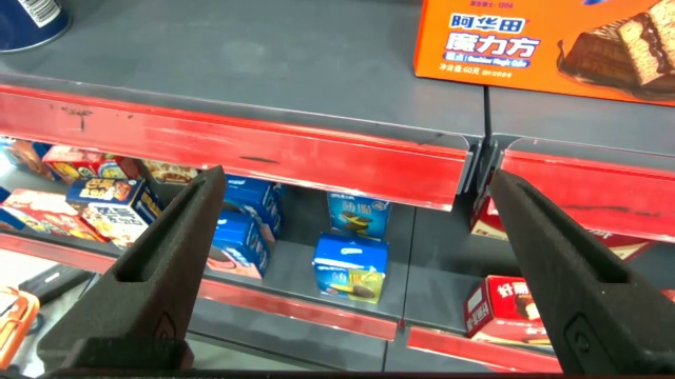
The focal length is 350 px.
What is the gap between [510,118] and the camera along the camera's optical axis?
203 mm

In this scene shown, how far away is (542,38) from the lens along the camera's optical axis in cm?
18.8

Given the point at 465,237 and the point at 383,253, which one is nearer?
the point at 383,253

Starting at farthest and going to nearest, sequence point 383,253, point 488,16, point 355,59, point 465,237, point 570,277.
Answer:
point 465,237
point 383,253
point 355,59
point 488,16
point 570,277

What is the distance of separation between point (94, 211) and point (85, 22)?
34.4 cm

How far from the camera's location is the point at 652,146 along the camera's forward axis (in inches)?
7.25

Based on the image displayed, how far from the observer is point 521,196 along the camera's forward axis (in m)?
0.105

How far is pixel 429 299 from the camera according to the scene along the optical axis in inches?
22.13

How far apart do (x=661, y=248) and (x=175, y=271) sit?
0.770 metres

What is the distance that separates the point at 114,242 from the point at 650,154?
2.419 ft

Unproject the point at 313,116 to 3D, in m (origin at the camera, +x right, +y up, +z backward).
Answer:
(-0.013, 0.044, -0.212)

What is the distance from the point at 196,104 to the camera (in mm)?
228

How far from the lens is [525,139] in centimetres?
19.0

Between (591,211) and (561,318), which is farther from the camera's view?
(591,211)

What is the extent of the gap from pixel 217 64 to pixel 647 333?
0.860 feet

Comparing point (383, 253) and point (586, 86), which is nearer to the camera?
point (586, 86)

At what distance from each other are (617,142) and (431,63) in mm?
112

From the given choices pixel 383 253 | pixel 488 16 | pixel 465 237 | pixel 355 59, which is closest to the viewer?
pixel 488 16

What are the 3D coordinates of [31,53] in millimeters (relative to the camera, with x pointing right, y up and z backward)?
(-240, 107, -273)

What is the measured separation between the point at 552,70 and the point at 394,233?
455 millimetres

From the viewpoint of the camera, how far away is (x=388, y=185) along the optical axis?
21.8 cm

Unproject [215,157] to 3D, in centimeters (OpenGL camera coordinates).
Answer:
(-8.2, 2.2, -23.9)

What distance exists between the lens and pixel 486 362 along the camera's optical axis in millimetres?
543
